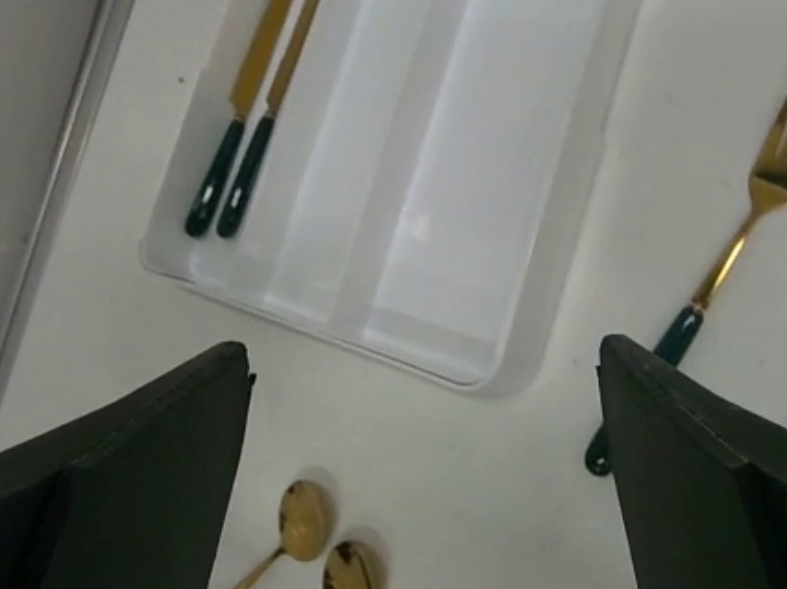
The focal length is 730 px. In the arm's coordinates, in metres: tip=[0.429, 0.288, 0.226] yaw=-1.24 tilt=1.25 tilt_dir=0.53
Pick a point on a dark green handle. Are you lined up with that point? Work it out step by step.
Dark green handle: pixel (678, 336)
Spot straight below the gripper: (674, 429)
Gap right in the picture ≈ 0.008 m
Gap up in the picture ≈ 0.038 m
Picture right, in the arm's axes = (cos(yaw), sin(yaw)) = (cos(-1.24), sin(-1.24)) = (0.325, -0.946)
Picture up, in the arm's axes = (-sin(yaw), cos(yaw)) = (0.946, 0.325)
Move = gap right · picture right + gap up · picture up = 0.008 · (0.325, -0.946) + 0.038 · (0.946, 0.325) = (0.039, 0.005) m
Target = tip + move = (0.429, 0.288) + (0.039, 0.005) = (0.468, 0.293) m
Length of the move = √(0.039² + 0.005²) = 0.039 m
Lined up (within 0.02 m)? 0.039 ≥ 0.02, so no
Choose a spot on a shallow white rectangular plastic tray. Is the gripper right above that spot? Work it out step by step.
Shallow white rectangular plastic tray: pixel (584, 144)
Spot straight below the gripper: (674, 429)
Gap right in the picture ≈ -0.022 m
Gap up in the picture ≈ 0.128 m
Picture right, in the arm's axes = (cos(yaw), sin(yaw)) = (cos(-1.24), sin(-1.24)) = (0.325, -0.946)
Picture up, in the arm's axes = (-sin(yaw), cos(yaw)) = (0.946, 0.325)
Move = gap right · picture right + gap up · picture up = -0.022 · (0.325, -0.946) + 0.128 · (0.946, 0.325) = (0.114, 0.062) m
Target = tip + move = (0.429, 0.288) + (0.114, 0.062) = (0.543, 0.350) m
Length of the move = √(0.114² + 0.062²) = 0.130 m
Lined up (within 0.02 m)? 0.130 ≥ 0.02, so no
